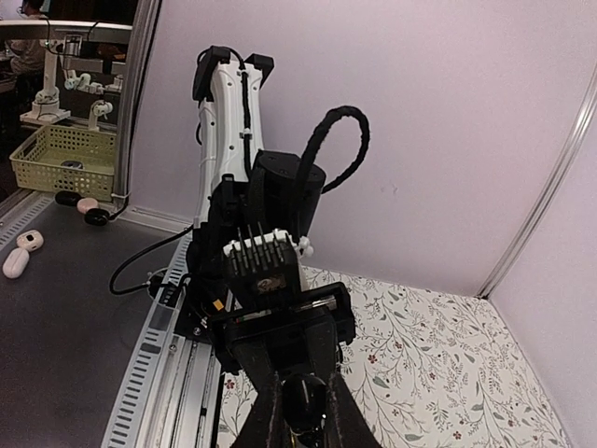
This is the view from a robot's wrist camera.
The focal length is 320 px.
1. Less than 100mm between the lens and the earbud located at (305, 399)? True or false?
true
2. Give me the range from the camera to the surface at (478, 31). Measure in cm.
49.9cm
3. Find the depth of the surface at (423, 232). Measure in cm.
74.6cm
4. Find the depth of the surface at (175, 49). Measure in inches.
19.9in
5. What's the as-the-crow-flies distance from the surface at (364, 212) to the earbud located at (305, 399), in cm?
65.3cm
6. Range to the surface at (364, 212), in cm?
70.9cm
